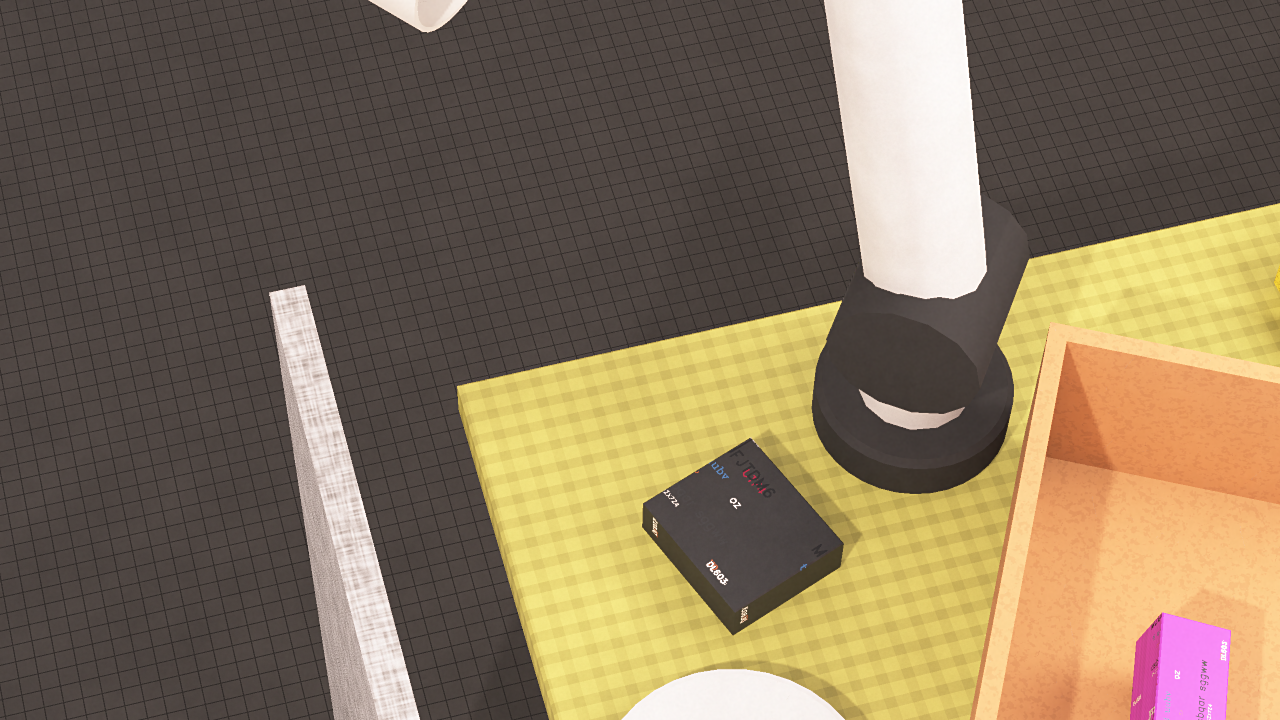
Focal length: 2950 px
Prompt: How far apart are the spot at (10, 707) and the box at pixel (742, 535) in real space, point to point? Use m.
Response: about 1.06 m

Prompt: From the spot at (1218, 628), how far is the spot at (264, 410)? Use m.
Response: about 1.28 m

Prompt: Looking at this photo, what's the depth of the box at pixel (742, 535)? Use m.
Response: about 1.64 m

Prompt: The spot at (1174, 362) and the spot at (264, 410): which one is nearer to the camera?
Response: the spot at (1174, 362)

Prompt: For this image, determine the depth of the spot at (10, 707). Use m.
Response: about 2.50 m

Prompt: Assess if the spot at (362, 132) is at a larger distance from the camera than the spot at (1218, 628). Yes or no?
Response: yes

Prompt: Give the 3D distance separating the spot at (907, 19) and the spot at (362, 132). Use m.
Response: about 1.50 m

